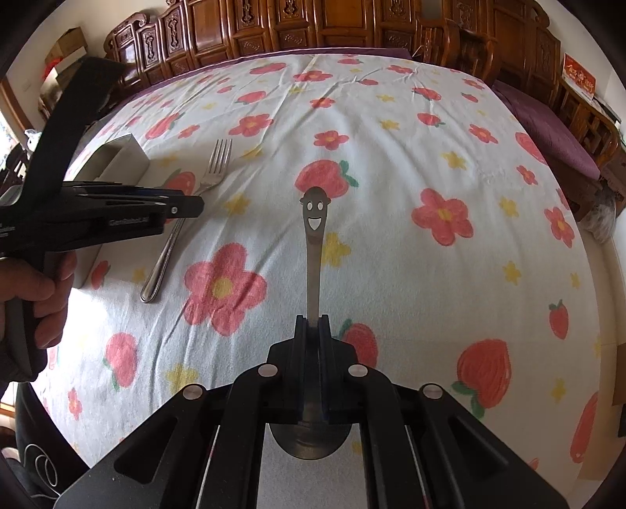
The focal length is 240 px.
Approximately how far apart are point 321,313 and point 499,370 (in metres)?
0.134

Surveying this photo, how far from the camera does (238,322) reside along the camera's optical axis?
0.153 m

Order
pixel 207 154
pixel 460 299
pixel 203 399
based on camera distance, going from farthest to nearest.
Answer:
pixel 207 154, pixel 460 299, pixel 203 399

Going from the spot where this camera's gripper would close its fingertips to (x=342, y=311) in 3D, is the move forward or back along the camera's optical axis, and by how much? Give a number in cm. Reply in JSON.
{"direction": "forward", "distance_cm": 2.1}

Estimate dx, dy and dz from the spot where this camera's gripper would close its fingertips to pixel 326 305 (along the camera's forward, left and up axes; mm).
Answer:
(24, -9, 10)

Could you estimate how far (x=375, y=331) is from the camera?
0.142 meters

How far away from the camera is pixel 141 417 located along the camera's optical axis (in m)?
0.123

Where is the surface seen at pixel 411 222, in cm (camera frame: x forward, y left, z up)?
(17.4, -7.7, 3.3)

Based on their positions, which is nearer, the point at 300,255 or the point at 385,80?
the point at 300,255

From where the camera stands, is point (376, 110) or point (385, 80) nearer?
point (376, 110)

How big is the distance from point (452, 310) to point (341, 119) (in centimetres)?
23.5

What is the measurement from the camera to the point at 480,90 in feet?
0.995

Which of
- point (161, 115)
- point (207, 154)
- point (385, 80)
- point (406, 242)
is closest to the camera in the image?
point (406, 242)

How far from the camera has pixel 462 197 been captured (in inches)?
7.13

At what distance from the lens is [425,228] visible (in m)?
0.170

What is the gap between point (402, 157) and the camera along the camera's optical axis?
20.8cm

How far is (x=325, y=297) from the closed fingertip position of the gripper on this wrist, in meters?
0.031

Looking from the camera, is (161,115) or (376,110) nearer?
(376,110)

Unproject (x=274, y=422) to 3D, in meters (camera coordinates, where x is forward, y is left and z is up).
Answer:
(0.066, 0.012, -0.052)

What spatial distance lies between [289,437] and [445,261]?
0.495 ft

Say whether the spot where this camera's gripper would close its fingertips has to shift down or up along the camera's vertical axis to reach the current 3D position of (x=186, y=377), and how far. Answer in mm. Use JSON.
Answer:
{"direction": "down", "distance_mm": 42}

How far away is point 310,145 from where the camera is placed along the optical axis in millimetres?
226

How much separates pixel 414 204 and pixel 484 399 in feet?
0.521

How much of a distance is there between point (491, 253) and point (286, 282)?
0.163m

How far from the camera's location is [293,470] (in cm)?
10.7

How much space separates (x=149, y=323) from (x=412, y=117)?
357 mm

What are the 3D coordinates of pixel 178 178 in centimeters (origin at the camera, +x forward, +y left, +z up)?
(23.2, 15.2, 9.7)
